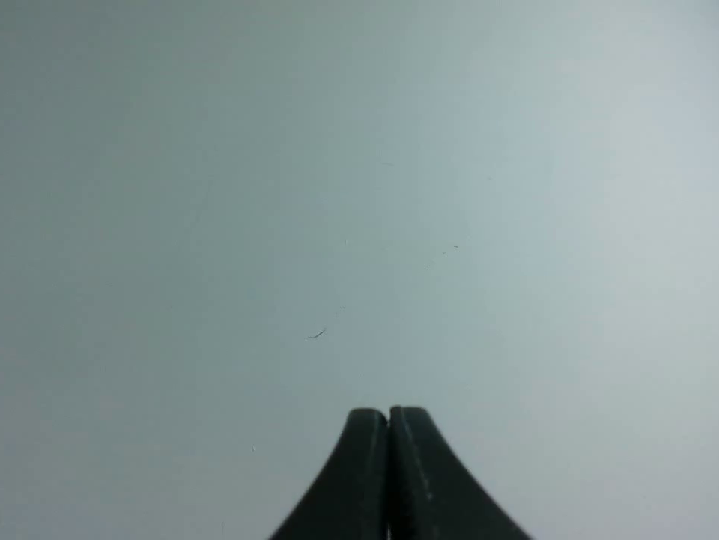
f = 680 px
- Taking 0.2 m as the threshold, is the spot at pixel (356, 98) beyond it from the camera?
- yes
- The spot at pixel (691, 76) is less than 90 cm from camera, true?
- yes
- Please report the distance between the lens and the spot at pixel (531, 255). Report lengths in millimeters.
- ~450 mm
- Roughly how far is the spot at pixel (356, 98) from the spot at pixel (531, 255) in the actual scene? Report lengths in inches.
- ~6 in
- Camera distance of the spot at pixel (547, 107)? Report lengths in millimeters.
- ~467 mm
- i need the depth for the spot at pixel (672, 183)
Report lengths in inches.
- ~19 in
